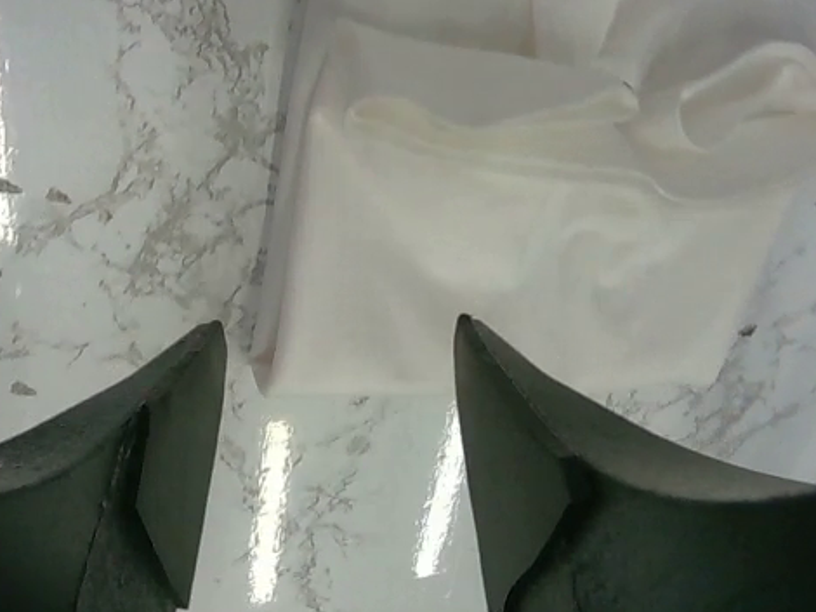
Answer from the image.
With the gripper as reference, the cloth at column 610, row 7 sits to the right.
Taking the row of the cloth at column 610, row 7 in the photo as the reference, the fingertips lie below it.
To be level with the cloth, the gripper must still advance 18.2 cm.
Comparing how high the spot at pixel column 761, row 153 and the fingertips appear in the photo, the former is higher.
